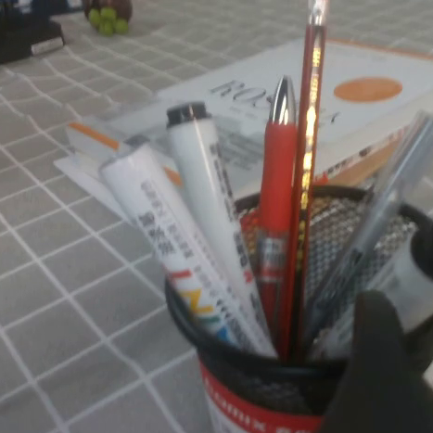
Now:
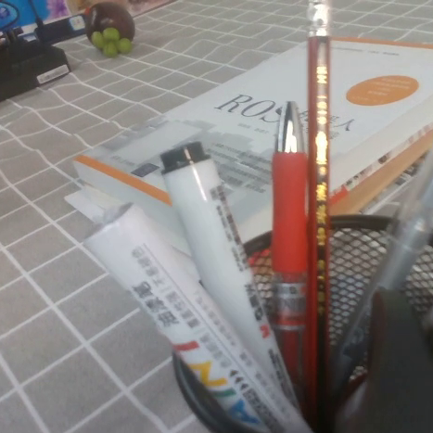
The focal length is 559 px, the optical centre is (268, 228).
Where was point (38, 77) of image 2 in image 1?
[32, 47]
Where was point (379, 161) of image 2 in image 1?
[360, 154]
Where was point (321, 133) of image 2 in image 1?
[312, 108]
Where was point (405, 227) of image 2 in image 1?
[380, 197]
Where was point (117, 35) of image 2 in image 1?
[114, 15]
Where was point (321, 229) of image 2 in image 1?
[304, 194]
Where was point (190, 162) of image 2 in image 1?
[193, 118]
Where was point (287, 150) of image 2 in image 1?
[280, 121]
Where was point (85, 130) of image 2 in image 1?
[77, 101]
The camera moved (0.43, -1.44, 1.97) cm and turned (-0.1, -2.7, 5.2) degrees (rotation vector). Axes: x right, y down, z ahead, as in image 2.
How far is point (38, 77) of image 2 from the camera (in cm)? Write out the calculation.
Same point in image 1: (32, 47)
Lens distortion: small
With the camera's turn undone = (32, 47) rotated by (0.1, 2.7, -5.2) degrees = (47, 70)
Parallax in x = 47 - 38 = 9 px, too small to triangulate
Depth ≈ 69.4 cm
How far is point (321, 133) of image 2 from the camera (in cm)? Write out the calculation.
Same point in image 1: (312, 108)
Lens distortion: small
With the camera's turn undone = (312, 108) rotated by (0.1, 2.7, -5.2) degrees = (327, 102)
Parallax in y = 102 - 133 = -31 px
Pixels from centre = 102 - 228 = -126 px
Depth = (focal length × move down - pixels from centre × move ahead) / parallax = (559 × (-1.44) - (-126) × 1.97) / (-31) = (-804.96 - (-248.22)) / (-31) = -556.74 / (-31) = 18.0 cm
